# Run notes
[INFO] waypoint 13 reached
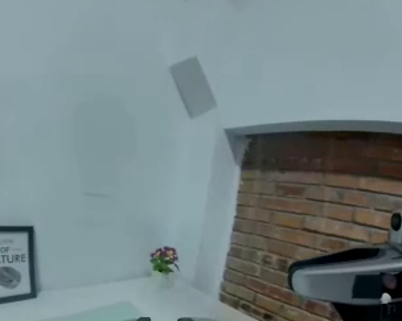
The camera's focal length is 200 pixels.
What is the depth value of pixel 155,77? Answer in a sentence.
In camera coordinates, pixel 155,77 has a depth of 0.799 metres.
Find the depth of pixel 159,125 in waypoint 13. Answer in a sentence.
Pixel 159,125 in waypoint 13 appears at a camera distance of 0.798 metres.
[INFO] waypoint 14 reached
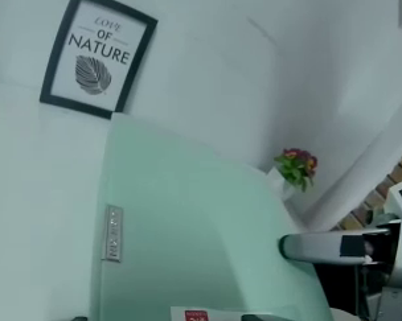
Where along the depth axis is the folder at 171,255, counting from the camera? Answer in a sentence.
From where the picture was taken, the folder at 171,255 is about 0.098 metres away.
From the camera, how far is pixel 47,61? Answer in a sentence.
The distance from the camera to pixel 47,61 is 0.308 metres.
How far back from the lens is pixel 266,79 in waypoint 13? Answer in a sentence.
The picture puts pixel 266,79 in waypoint 13 at a depth of 0.801 metres.
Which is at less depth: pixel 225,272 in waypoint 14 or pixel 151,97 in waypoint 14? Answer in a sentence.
Of pixel 151,97 in waypoint 14 and pixel 225,272 in waypoint 14, the one nearer the lens is pixel 225,272 in waypoint 14.
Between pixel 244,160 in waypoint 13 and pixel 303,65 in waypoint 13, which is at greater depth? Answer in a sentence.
Between pixel 244,160 in waypoint 13 and pixel 303,65 in waypoint 13, the greater distance from the camera belongs to pixel 244,160 in waypoint 13.
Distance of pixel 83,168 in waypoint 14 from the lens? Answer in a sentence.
From the look of it, pixel 83,168 in waypoint 14 is 0.223 metres from the camera.
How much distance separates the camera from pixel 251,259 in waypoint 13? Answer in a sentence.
Looking through the camera, pixel 251,259 in waypoint 13 is about 0.788 metres away.
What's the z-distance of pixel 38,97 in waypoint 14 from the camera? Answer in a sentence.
The z-distance from the camera to pixel 38,97 in waypoint 14 is 0.303 metres.
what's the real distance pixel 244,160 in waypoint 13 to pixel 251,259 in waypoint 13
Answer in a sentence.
The distance from pixel 244,160 in waypoint 13 to pixel 251,259 in waypoint 13 is 0.448 metres.
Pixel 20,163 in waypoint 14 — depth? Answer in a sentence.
The range from the camera to pixel 20,163 in waypoint 14 is 0.169 metres.
